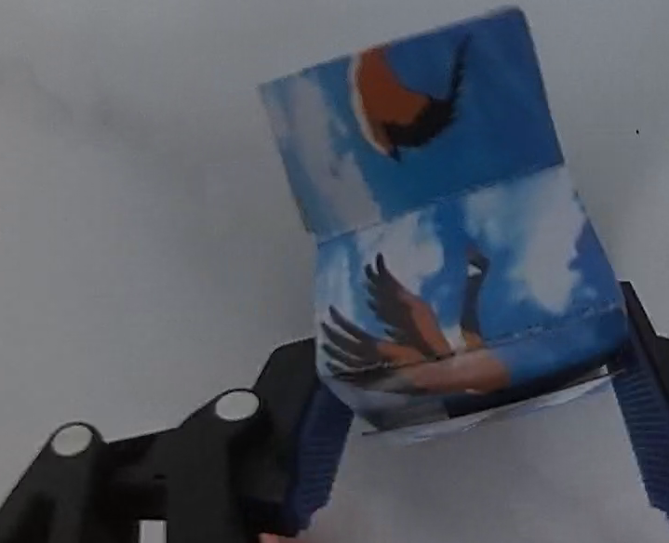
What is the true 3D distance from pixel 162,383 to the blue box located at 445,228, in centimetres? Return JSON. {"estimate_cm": 8.9}
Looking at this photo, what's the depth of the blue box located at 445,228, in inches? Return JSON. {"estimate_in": 3.6}
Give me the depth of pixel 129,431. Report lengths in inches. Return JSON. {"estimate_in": 5.7}
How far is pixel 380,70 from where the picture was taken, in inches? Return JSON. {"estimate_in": 3.5}
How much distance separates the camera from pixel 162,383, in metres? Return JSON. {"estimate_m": 0.142}
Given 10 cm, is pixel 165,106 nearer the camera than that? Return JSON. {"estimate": false}
